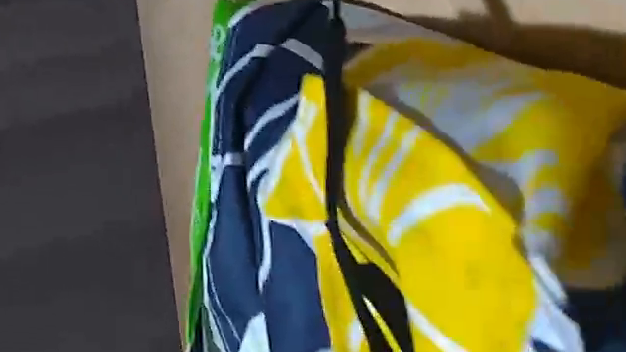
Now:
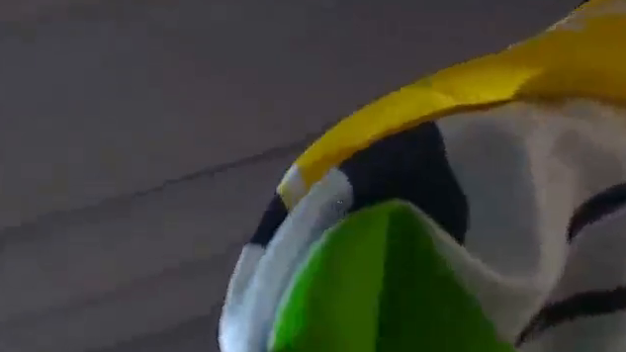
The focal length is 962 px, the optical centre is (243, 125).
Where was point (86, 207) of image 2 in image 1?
out of view
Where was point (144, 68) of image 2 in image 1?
out of view
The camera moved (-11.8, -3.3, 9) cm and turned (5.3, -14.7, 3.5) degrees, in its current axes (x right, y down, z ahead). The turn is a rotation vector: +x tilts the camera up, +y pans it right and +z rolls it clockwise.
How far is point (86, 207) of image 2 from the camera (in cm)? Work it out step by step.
Same point in image 1: out of view, so can't triangulate
Depth ≈ 95.4 cm
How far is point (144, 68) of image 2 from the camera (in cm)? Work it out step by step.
Same point in image 1: out of view, so can't triangulate
Depth ≈ 90.7 cm
